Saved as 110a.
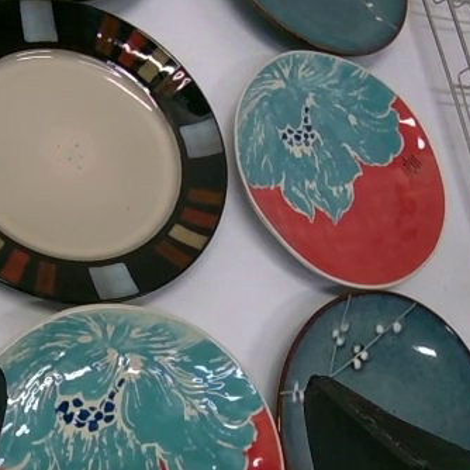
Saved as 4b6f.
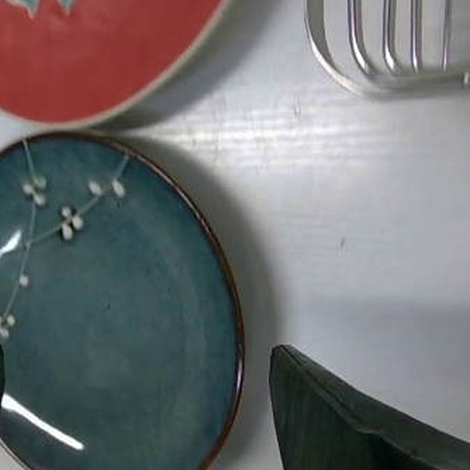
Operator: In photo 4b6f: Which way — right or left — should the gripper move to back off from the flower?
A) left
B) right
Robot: B)
